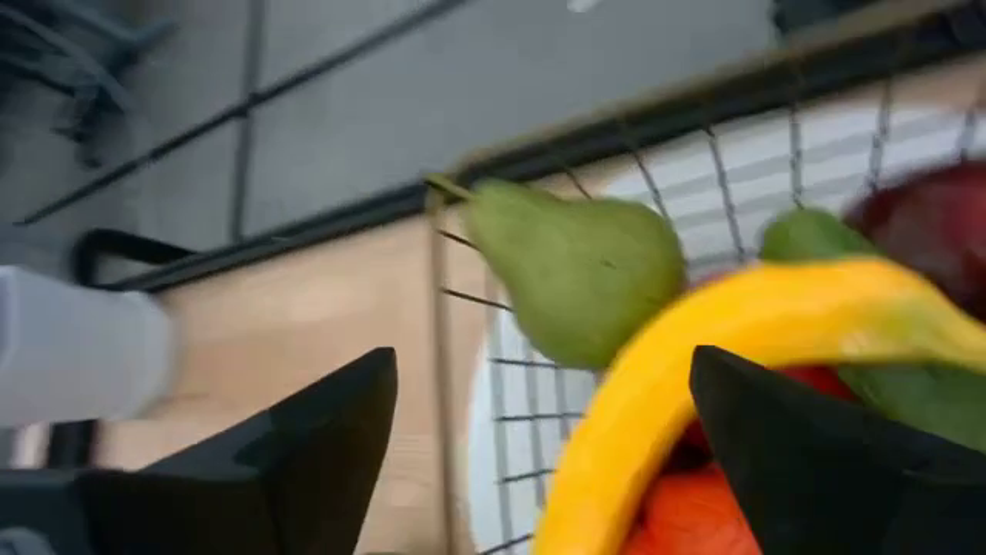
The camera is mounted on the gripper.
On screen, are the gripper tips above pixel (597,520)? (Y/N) Y.
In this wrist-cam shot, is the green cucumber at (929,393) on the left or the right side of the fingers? Right.
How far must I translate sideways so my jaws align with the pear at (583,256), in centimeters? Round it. It comes to 2 cm right.
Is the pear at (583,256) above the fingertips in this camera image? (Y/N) Y.
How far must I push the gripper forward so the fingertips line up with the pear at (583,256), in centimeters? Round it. Approximately 8 cm.
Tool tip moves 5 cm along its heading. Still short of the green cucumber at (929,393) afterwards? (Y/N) N.
